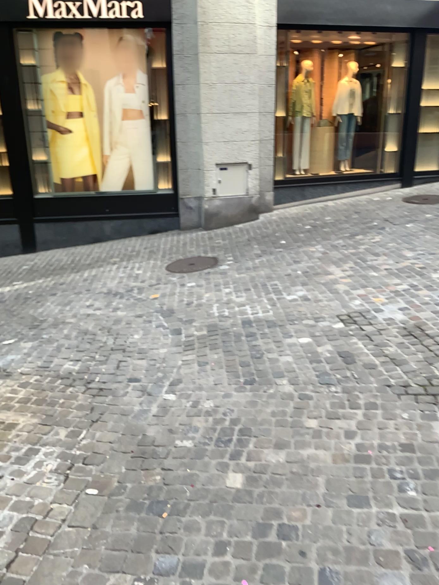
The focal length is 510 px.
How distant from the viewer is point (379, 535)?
2.01 m

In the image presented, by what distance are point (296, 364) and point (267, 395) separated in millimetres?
475

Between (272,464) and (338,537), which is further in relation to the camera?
(272,464)

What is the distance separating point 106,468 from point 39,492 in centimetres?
33

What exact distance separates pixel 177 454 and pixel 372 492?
3.24 ft

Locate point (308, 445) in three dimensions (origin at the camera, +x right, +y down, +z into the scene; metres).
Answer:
(0.46, 0.79, 2.65)

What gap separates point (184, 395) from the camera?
132 inches

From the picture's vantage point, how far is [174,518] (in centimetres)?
220

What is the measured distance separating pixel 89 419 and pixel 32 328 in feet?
6.45

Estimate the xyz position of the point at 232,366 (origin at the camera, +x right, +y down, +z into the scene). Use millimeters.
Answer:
(91, 541, 3714)

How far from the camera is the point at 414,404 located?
9.65 ft

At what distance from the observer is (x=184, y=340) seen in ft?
14.1

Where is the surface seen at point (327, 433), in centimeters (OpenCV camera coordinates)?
(58, 76, 275)

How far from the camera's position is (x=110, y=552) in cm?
205

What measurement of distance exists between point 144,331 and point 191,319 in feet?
1.54

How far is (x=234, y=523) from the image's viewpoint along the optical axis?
7.02ft

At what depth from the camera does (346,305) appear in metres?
4.61

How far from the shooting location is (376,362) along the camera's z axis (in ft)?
11.5

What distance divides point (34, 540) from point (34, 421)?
100cm
